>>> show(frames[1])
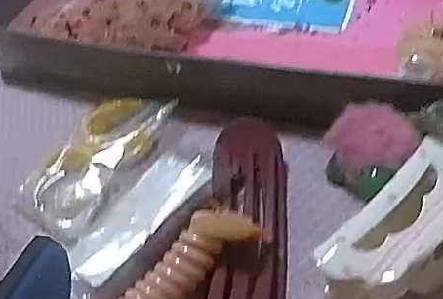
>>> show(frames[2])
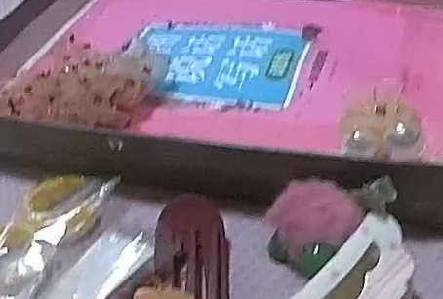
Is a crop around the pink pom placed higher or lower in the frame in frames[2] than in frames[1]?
lower

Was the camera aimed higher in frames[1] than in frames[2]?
no

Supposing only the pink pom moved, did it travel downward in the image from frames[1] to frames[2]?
yes

